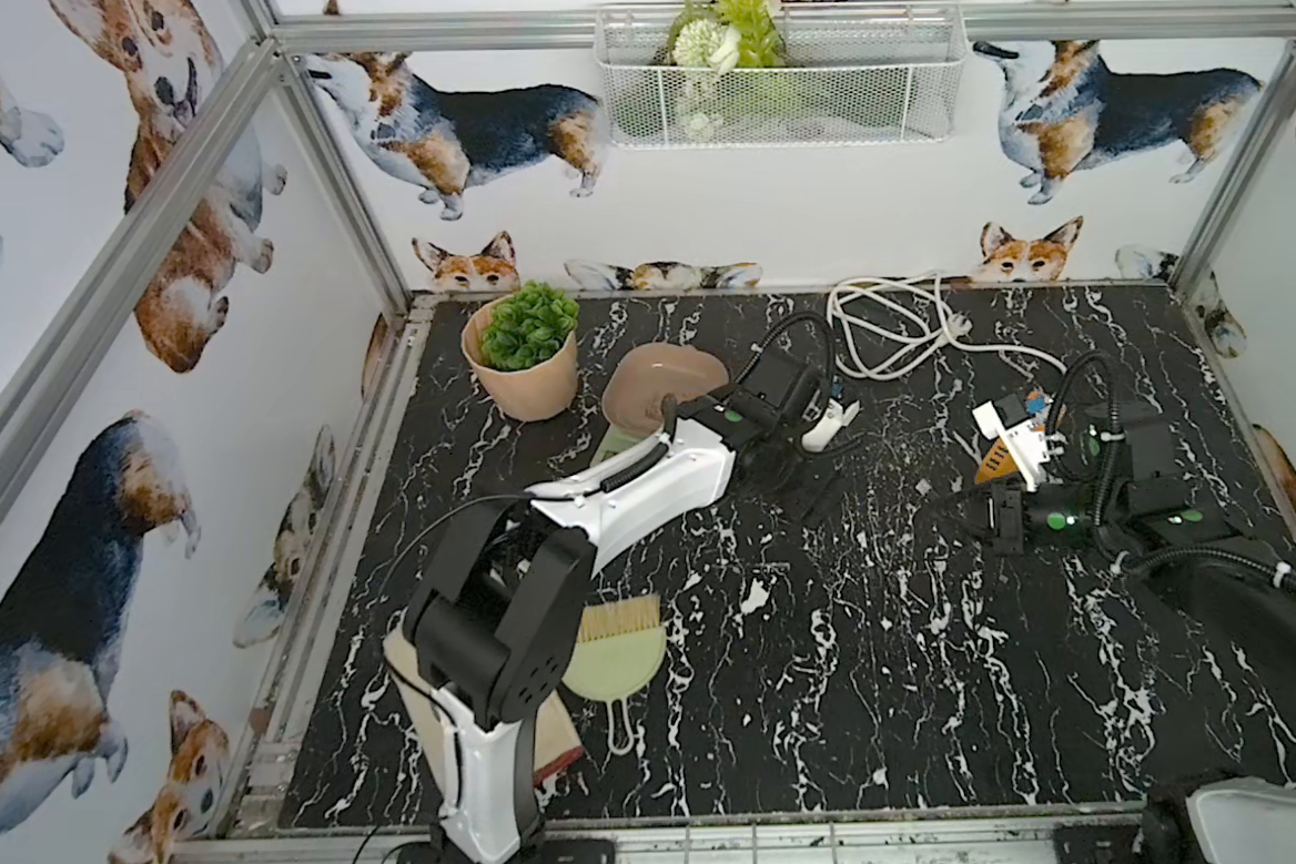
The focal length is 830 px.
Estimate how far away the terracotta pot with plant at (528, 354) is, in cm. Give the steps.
Opposite edges: (477, 380), (578, 329)
Actual size: about 13.5 cm
Size in the image = sqrt((578 - 477)^2 + (380 - 329)^2) = 113 px
Distance = focal length * actual size / size in the image = 830 * 13.5 / 113 = 99.2 cm
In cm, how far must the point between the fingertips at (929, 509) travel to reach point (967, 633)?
18.4
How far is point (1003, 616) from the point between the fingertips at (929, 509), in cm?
20.1
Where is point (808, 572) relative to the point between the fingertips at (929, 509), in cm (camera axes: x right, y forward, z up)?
-11.1, 13.8, -9.7
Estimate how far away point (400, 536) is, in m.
0.990
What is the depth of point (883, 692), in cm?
86.6
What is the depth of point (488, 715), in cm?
50.6
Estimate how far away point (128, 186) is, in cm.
73.3
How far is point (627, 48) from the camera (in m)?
0.939
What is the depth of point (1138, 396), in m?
1.114
